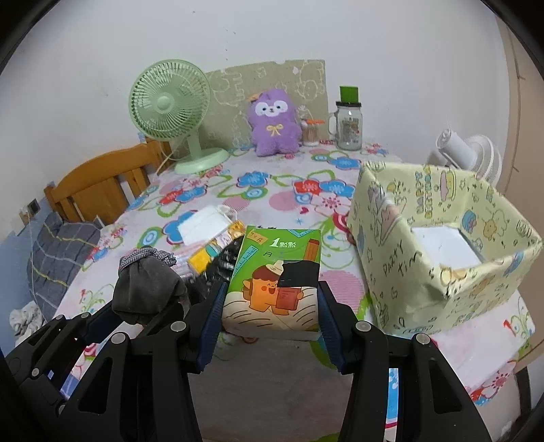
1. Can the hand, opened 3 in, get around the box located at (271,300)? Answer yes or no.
yes
